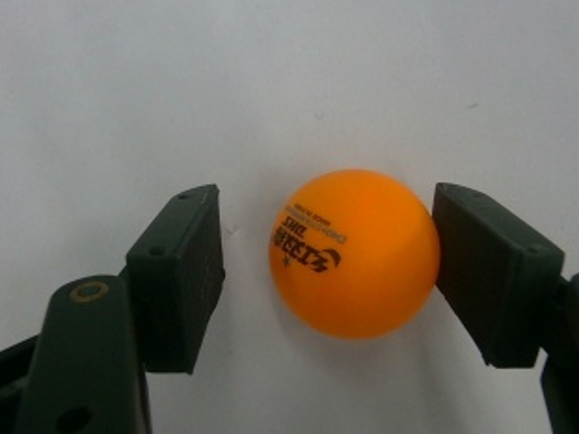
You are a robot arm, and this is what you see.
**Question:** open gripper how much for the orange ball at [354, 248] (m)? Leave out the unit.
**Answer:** 0.035

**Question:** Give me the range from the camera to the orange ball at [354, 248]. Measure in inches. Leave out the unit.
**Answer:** 3.1

